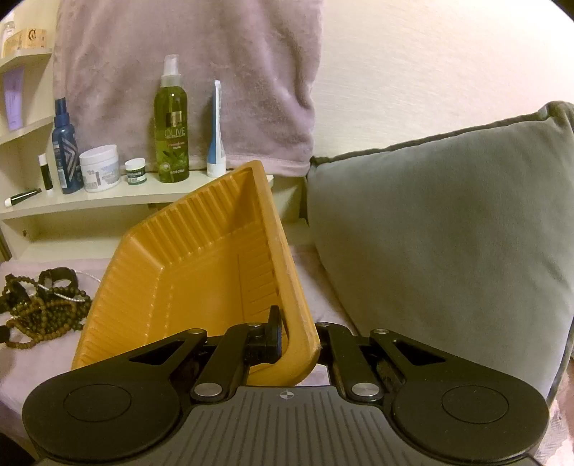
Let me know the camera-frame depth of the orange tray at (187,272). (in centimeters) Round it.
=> 29 cm.
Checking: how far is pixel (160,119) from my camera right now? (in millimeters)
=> 300 mm.
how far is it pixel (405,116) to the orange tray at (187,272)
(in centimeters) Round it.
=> 46 cm.
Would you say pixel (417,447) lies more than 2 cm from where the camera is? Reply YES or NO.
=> YES.
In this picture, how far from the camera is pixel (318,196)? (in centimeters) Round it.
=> 36 cm.
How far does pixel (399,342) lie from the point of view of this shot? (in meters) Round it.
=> 0.08 m.
